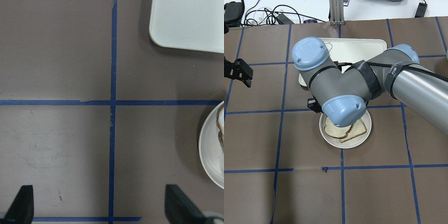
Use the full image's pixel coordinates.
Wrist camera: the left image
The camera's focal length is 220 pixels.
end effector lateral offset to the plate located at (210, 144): Right: 23.9 centimeters.
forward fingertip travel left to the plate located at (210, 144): 26.2 centimeters.
